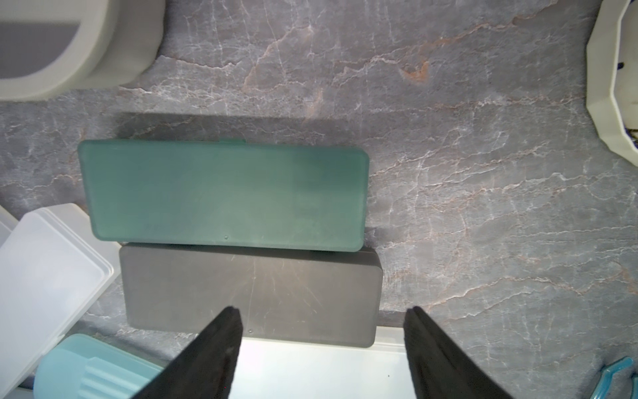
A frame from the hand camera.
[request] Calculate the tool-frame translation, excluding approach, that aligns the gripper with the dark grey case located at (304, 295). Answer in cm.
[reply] 1.2 centimetres left, 4.7 centimetres down.
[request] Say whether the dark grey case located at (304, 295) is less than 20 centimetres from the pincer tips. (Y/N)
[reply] Y.
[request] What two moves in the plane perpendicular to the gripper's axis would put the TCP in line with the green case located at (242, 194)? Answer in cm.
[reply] 5.2 centimetres left, 2.2 centimetres up.
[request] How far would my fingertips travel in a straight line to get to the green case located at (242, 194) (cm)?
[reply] Approx. 9.0 centimetres.
